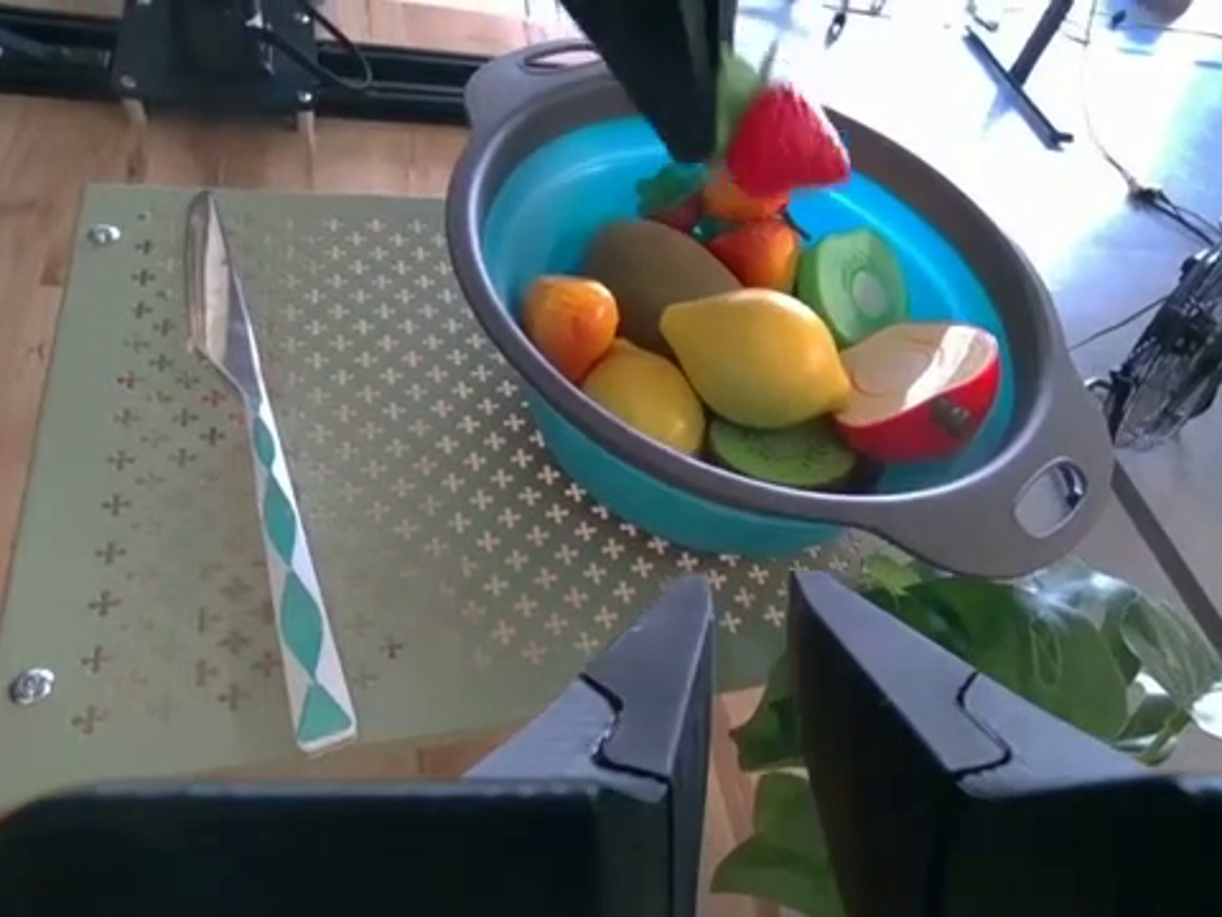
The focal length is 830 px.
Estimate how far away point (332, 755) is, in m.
0.212
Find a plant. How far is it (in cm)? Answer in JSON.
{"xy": [1060, 632], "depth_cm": 21.2}
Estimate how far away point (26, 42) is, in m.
0.536
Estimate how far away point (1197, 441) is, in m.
2.071
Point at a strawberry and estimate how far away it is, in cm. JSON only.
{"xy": [787, 154], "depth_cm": 24.0}
